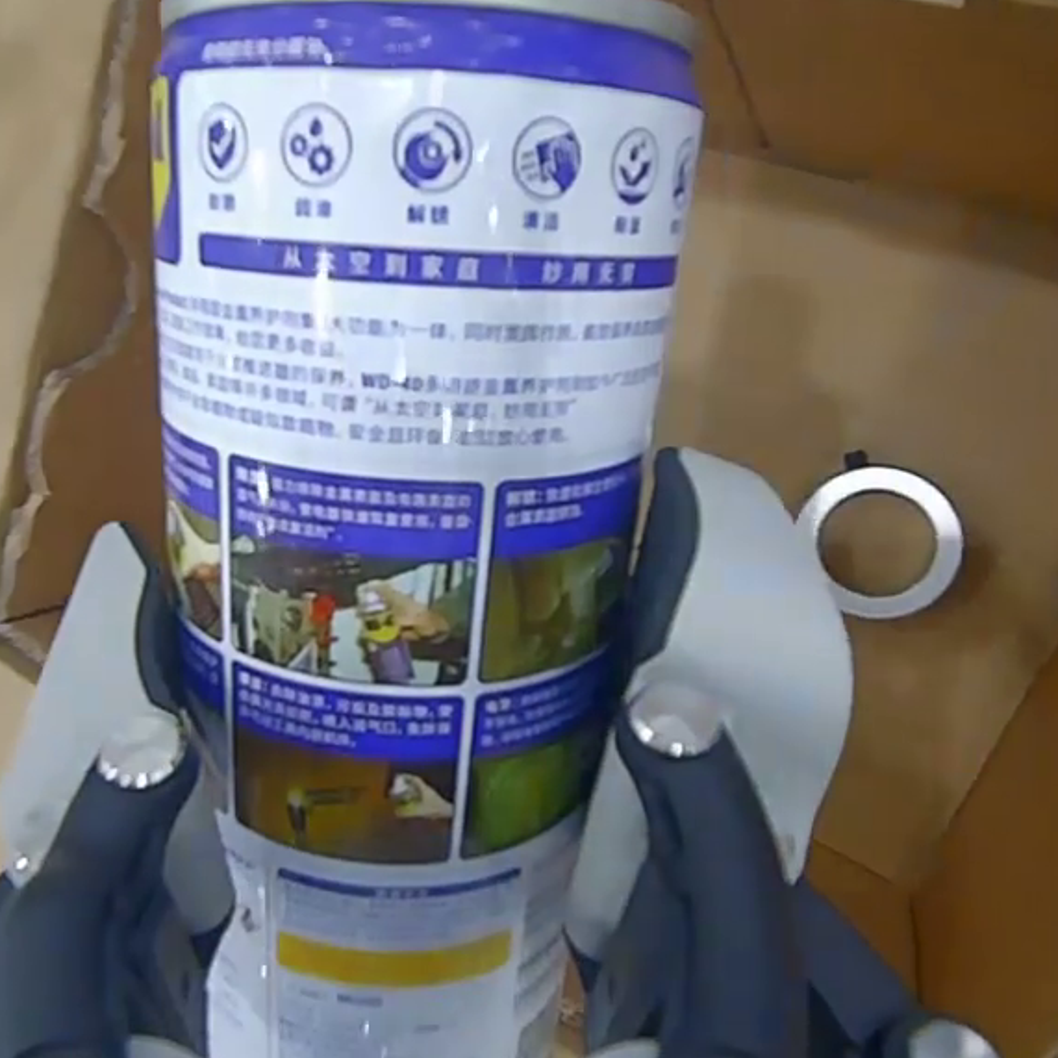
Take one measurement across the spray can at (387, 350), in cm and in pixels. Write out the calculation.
Real size ≈ 5.6 cm
Edges: (160, 350), (662, 350)
Size in the image = 662 − 160 = 502 px
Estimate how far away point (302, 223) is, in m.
0.084
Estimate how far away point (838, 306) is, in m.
0.296
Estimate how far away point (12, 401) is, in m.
0.266
